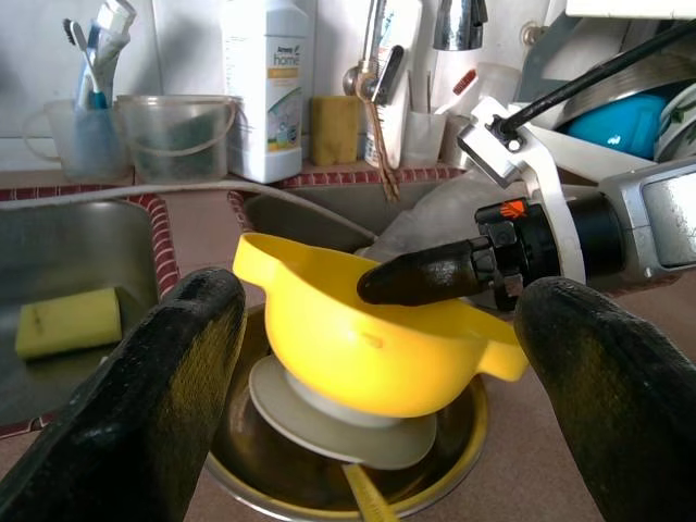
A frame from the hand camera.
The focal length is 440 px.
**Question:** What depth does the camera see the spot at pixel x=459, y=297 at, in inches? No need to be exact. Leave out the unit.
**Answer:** 10

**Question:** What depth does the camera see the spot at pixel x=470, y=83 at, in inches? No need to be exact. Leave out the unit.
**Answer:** 25

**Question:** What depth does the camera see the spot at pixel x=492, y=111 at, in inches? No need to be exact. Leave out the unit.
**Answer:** 9

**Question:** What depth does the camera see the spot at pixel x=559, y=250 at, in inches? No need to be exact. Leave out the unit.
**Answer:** 9

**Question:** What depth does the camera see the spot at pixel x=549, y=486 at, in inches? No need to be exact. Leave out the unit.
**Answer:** 8

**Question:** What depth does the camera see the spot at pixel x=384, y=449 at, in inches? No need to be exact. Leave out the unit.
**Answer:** 8

